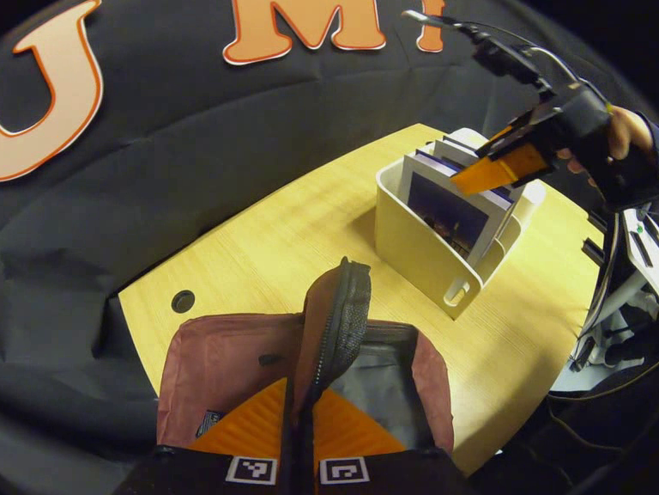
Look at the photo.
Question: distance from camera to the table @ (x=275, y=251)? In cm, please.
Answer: 58.2 cm

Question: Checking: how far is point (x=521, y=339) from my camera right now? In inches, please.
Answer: 16.7 in

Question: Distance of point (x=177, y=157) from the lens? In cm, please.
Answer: 40.2 cm

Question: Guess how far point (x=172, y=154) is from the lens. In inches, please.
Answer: 15.4 in

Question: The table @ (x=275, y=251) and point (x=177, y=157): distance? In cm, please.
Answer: 29.9 cm

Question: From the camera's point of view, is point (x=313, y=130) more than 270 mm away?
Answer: yes

